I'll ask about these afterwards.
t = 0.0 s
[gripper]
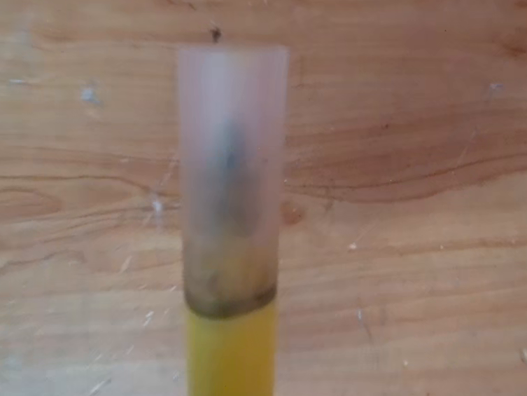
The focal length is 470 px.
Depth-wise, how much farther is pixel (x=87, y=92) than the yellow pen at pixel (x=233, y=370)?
About 8.7 centimeters
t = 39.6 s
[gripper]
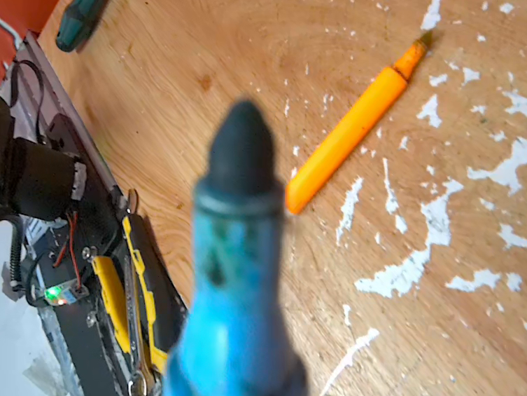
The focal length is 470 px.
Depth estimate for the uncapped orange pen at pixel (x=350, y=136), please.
About 26.9 centimeters
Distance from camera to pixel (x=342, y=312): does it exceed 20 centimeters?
Yep
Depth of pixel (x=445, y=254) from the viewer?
About 23.3 centimeters
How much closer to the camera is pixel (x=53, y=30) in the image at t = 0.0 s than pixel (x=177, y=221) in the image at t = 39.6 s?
19.6 centimeters
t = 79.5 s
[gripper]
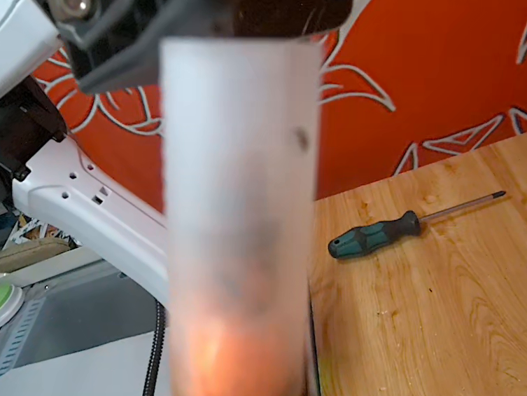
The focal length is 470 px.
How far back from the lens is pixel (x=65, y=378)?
About 62.6 centimeters
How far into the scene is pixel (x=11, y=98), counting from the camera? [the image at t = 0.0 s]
About 15.6 centimeters
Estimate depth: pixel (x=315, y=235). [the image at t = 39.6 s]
About 27.8 centimeters
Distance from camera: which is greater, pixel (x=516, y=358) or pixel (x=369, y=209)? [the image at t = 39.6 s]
Pixel (x=369, y=209)
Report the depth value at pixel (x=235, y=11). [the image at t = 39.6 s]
About 37.3 centimeters
